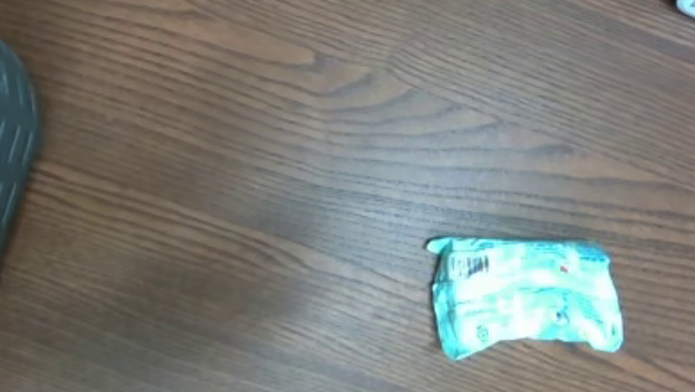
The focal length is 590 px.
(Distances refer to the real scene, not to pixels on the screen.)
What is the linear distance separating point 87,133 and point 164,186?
2.33 inches

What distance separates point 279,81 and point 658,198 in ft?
0.899

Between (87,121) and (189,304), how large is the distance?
13.6cm

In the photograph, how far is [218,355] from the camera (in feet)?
1.240

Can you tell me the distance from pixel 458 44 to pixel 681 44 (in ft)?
0.516

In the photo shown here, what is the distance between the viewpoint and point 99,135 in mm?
372

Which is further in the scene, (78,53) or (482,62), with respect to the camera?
(482,62)

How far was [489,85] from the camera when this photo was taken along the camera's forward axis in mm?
405

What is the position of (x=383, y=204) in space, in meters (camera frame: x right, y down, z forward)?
(0.023, 0.006, 0.394)

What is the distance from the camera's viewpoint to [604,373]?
41.1 centimetres

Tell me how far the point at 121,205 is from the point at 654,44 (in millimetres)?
377

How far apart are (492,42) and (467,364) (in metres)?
0.219

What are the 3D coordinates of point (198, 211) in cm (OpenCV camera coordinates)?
(-9.8, 1.0, 37.9)

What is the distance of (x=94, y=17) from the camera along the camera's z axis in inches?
14.72

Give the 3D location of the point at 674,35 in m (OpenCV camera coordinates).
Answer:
(0.224, -0.109, 0.423)

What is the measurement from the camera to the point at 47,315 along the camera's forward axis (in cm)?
36.5

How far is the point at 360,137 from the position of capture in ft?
1.291

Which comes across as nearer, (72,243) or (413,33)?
(72,243)

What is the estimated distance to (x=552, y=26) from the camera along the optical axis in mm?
412

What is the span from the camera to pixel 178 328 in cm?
37.5

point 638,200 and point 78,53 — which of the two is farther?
point 638,200
